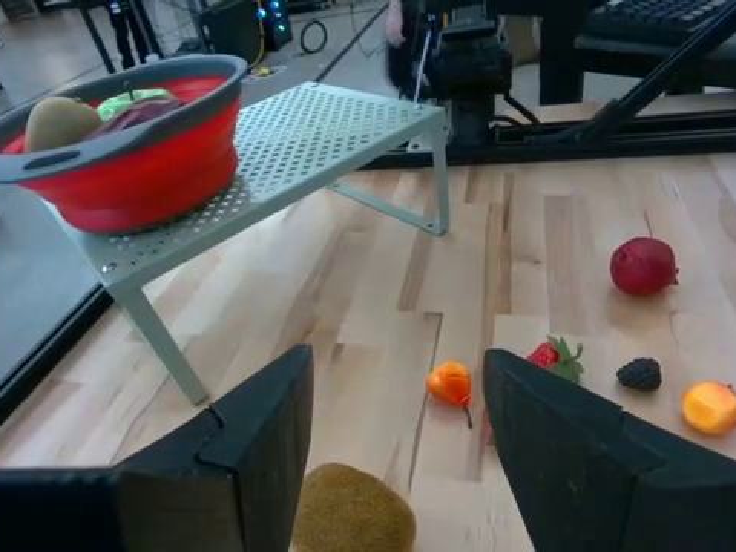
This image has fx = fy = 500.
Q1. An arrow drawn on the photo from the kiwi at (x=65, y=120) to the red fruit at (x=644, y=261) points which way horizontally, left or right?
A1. right

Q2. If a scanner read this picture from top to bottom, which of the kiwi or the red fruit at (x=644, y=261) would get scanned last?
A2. the red fruit

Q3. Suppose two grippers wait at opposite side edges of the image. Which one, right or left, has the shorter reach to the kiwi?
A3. left

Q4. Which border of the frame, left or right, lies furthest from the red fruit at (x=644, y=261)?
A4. left

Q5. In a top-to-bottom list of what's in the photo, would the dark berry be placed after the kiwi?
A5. yes

